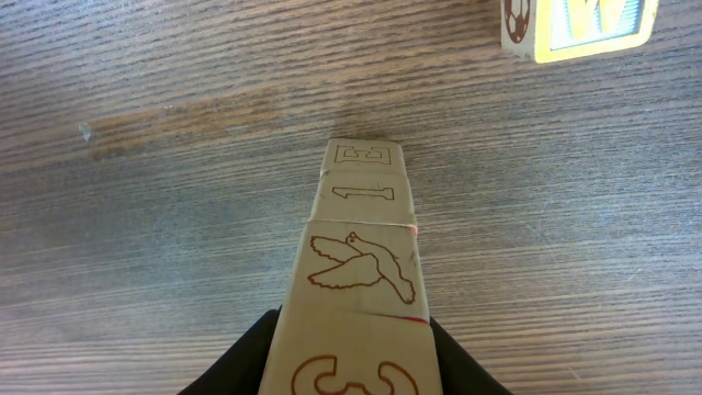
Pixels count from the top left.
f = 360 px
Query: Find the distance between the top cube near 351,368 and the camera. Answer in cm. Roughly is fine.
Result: 6 centimetres
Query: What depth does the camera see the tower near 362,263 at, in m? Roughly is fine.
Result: 0.08 metres
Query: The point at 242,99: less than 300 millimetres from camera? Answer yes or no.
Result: Yes
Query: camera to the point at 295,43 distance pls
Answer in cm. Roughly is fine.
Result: 13 centimetres
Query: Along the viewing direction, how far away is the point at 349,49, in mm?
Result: 130 millimetres
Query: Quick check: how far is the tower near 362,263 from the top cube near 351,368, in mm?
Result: 26 millimetres
